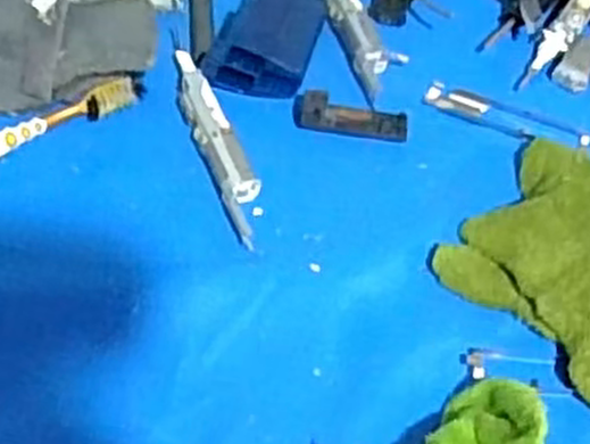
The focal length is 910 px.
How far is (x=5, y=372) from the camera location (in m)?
0.394

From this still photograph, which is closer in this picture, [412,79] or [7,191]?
[7,191]

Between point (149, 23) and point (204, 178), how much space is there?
103mm

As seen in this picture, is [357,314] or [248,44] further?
[248,44]

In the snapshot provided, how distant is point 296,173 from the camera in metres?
0.472

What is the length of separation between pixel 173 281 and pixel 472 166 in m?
0.172

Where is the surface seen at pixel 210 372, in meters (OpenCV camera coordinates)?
(-0.037, 0.067, 0.404)

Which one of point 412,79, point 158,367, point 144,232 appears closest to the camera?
point 158,367

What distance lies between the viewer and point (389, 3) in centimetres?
54.7

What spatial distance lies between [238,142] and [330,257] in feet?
0.260

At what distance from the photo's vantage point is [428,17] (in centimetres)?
54.7

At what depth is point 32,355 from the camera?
0.400 metres

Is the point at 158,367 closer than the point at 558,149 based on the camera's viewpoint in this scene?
Yes

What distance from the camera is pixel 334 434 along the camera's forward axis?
39.4 centimetres

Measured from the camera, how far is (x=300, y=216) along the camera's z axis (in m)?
0.455

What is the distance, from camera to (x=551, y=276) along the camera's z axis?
42.4 centimetres

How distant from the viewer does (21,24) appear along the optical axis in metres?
0.494

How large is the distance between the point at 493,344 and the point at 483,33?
0.211 metres

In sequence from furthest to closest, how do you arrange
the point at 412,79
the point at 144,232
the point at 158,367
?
the point at 412,79 → the point at 144,232 → the point at 158,367

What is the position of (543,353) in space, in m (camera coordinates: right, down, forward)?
(0.115, 0.061, 0.424)

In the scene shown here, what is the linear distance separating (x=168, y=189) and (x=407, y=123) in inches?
5.33

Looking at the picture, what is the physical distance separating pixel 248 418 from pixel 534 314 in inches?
5.47

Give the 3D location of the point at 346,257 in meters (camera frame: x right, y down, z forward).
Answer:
(0.025, 0.017, 0.443)
